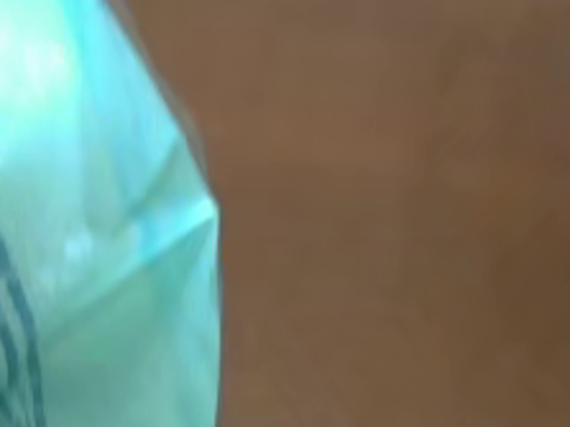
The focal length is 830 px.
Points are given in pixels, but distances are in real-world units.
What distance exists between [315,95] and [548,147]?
0.112 meters

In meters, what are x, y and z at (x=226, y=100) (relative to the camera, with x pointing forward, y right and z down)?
(0.358, -0.026, -0.048)

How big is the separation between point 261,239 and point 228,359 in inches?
2.04

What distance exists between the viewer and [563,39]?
1.407 ft

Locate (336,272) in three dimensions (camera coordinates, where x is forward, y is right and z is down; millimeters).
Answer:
(356, 19, 25)

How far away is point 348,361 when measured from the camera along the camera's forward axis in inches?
13.71

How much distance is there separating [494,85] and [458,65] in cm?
1.9

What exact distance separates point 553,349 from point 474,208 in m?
0.068

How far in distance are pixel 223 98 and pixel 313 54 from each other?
0.156ft

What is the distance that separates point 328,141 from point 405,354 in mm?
94

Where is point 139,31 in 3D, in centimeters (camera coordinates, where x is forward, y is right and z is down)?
(35.1, -6.2, -7.7)

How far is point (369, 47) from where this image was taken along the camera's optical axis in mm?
390

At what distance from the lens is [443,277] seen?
374mm

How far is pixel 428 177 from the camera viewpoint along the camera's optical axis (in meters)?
0.384

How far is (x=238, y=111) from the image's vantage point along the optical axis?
359 mm

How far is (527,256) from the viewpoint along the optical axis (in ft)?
1.284

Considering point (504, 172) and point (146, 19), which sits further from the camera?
point (504, 172)

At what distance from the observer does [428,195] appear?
381mm

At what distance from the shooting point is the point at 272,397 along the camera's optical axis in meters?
0.332
